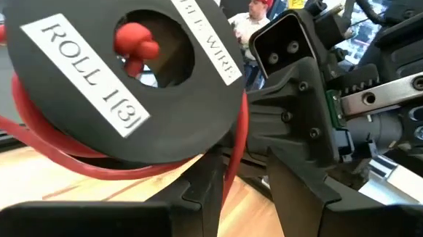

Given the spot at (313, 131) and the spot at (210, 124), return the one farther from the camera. The spot at (313, 131)
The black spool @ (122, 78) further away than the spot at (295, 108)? No
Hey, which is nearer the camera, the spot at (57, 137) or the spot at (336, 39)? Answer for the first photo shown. The spot at (57, 137)
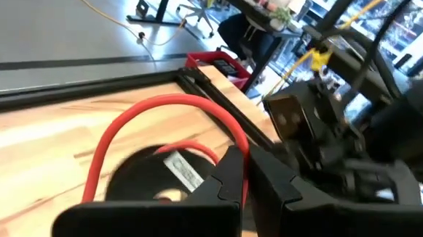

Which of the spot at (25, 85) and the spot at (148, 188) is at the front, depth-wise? The spot at (148, 188)
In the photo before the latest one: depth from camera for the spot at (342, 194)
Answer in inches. 2.4 inches
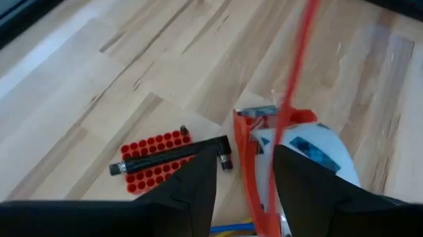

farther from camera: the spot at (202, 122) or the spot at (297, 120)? The spot at (202, 122)
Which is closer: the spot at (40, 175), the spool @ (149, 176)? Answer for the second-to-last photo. The spool @ (149, 176)
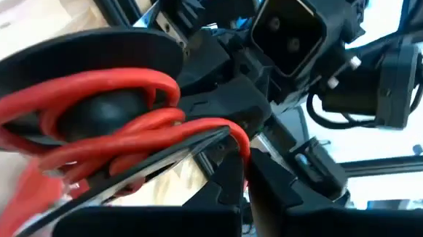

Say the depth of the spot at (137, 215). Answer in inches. 1.4 inches
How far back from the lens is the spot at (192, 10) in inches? 6.8 inches
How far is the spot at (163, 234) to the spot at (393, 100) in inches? 7.5 inches
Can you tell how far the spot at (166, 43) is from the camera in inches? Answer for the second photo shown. 100.8 inches
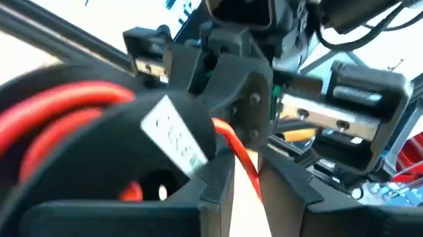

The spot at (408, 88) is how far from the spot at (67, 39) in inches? 16.5 inches
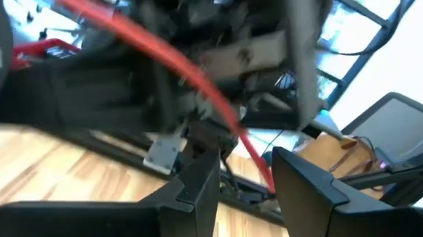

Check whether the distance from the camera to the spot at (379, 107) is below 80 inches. Yes
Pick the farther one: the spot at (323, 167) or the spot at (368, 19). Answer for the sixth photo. The spot at (368, 19)
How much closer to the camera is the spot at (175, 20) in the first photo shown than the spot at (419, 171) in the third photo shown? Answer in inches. 6.1 inches
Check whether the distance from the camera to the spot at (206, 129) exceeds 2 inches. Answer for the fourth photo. Yes
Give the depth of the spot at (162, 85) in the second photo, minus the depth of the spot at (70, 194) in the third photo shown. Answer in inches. 11.8 inches
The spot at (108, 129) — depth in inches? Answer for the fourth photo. 3.2 inches
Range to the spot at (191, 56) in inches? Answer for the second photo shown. 82.8 inches
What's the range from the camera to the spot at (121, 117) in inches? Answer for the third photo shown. 9.7 inches
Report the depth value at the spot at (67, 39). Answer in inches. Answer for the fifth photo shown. 14.4 inches
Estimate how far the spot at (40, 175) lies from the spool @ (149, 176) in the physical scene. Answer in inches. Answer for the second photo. 9.2 inches
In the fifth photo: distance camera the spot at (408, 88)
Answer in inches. 3.8 inches
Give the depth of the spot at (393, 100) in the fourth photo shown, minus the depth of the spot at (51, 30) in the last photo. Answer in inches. -90.0 inches
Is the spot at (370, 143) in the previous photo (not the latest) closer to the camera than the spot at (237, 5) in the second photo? Yes
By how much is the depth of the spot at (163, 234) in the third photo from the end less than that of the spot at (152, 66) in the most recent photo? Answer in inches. 2.5 inches
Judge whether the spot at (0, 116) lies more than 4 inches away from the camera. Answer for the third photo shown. Yes
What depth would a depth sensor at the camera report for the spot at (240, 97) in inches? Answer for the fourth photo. 4.9 inches
